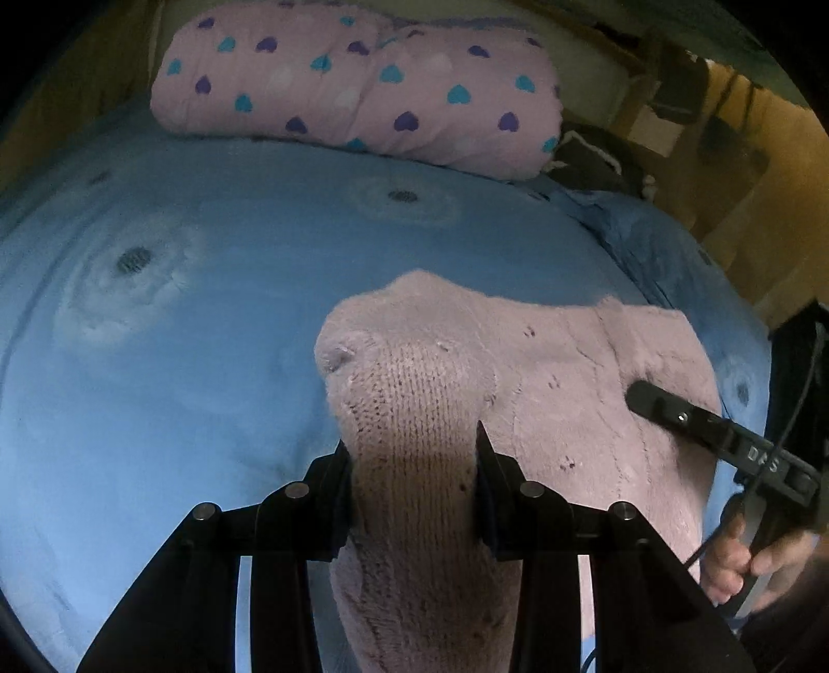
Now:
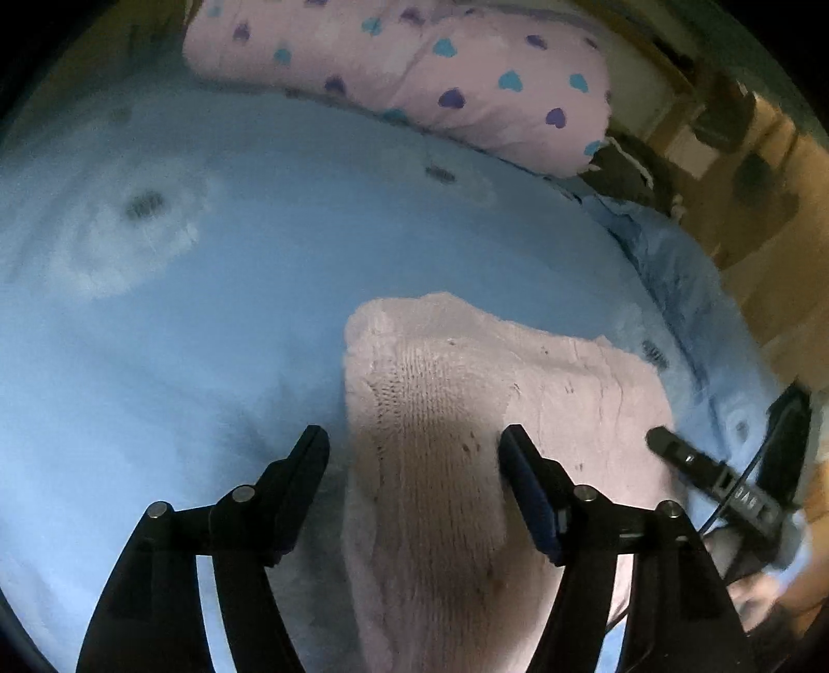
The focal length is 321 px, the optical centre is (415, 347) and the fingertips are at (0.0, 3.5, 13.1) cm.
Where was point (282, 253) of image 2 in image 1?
[262, 291]
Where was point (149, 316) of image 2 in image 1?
[151, 357]
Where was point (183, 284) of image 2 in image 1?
[178, 328]
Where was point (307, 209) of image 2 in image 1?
[280, 248]
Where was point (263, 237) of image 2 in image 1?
[244, 278]
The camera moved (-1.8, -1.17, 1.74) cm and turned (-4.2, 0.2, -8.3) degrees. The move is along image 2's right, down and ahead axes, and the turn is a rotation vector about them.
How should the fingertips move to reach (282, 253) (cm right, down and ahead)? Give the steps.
In image 1: (262, 291)
Lens distortion: too large to triangulate
Estimated depth ≈ 20.8 cm
Right of the camera ≈ -9.4 cm
Down from the camera ≈ -6.6 cm
From the fingertips = (right, down, depth) − fingertips = (-9.4, -6.6, 20.8) − (0.0, 3.5, 13.1) = (-9.4, -10.1, 7.7) cm
Would closing now pinch that exact spot? no
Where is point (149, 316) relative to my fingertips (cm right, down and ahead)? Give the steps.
In image 1: (151, 357)
Lens distortion: significant, but it mostly cancels in the depth
Corrected for the turn = (151, 357) rotated by (4.2, -0.2, 8.3) degrees = (151, 295)
Shift in y = 295 − 316 = -21 px
Pixels from centre = 295 − 347 = -52 px
Depth = (focal length × move down − pixels from centre × move ahead) / shift = (321 × (-1.17) − (-52) × 1.74) / (-21) = (-375.57 − (-90.48)) / (-21) = -285.09 / (-21) = 13.6 cm
Right of the camera ≈ -15.2 cm
Down from the camera ≈ -1.8 cm
From the fingertips = (right, down, depth) − fingertips = (-15.2, -1.8, 13.6) − (0.0, 3.5, 13.1) = (-15.2, -5.3, 0.5) cm
Would closing now pinch that exact spot? no
